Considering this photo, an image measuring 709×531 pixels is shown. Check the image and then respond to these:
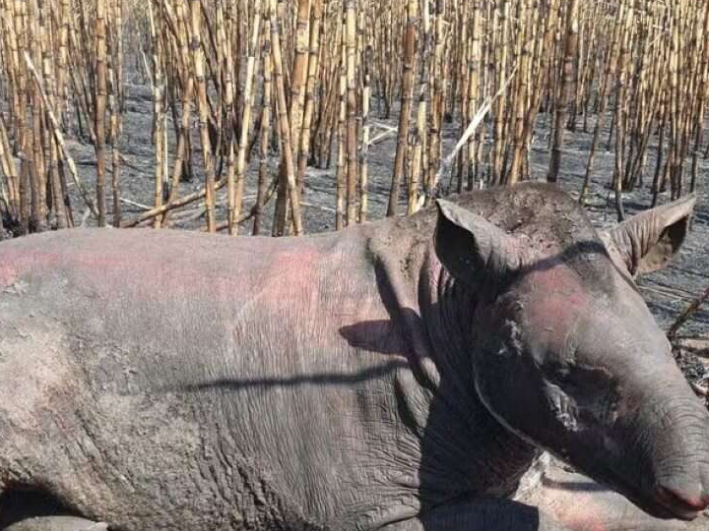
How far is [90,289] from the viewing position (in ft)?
6.41

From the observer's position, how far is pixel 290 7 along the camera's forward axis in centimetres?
467

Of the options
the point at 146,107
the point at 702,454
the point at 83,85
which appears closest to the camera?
the point at 702,454

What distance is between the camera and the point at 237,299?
195cm

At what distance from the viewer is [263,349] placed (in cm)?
192

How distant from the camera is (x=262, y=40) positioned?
3155 mm

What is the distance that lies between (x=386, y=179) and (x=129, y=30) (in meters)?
8.88

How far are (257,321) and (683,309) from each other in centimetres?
222

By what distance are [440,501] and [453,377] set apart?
0.93 ft

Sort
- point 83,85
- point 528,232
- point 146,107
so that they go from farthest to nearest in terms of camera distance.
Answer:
point 146,107 → point 83,85 → point 528,232

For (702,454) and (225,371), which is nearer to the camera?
(702,454)

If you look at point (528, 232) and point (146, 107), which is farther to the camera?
point (146, 107)

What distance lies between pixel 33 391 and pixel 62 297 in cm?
22

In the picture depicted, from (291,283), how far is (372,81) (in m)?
7.03

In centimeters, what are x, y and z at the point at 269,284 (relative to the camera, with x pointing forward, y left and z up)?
(197, 20, -4)

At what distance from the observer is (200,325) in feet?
6.34

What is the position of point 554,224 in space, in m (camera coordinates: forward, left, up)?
(1.74, -0.40, 0.08)

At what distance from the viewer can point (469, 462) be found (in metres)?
1.87

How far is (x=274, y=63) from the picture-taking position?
2.85 m

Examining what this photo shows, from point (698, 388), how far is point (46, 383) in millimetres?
1915

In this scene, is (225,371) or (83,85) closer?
(225,371)

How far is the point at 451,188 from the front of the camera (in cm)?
527

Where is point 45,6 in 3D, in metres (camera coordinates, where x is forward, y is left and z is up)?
(3.87, 1.41, 1.18)
